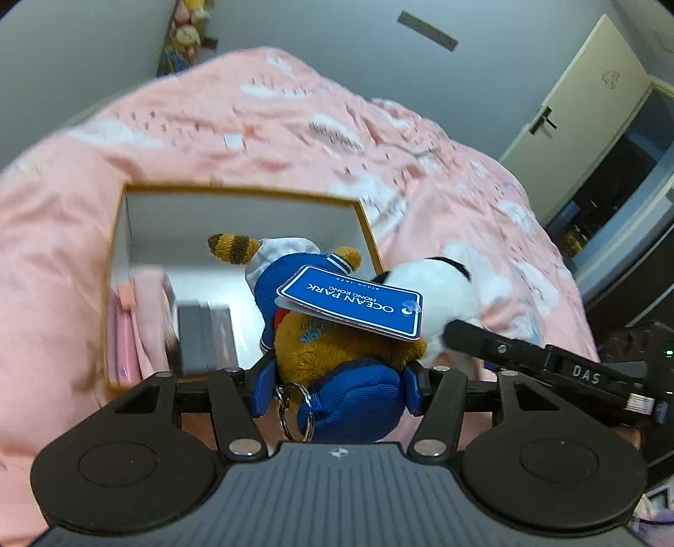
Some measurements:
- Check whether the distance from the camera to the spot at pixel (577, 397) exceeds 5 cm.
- yes
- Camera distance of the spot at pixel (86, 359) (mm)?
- Around 205 mm.
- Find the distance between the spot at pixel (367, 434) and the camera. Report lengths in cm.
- 11.8 cm from the camera.
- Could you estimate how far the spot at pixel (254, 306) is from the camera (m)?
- Around 0.390 m.
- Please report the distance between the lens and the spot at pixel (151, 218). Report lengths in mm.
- The spot at pixel (151, 218) sits about 322 mm away.
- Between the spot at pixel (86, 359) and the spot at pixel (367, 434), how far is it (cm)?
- Looks like 25.1 cm.
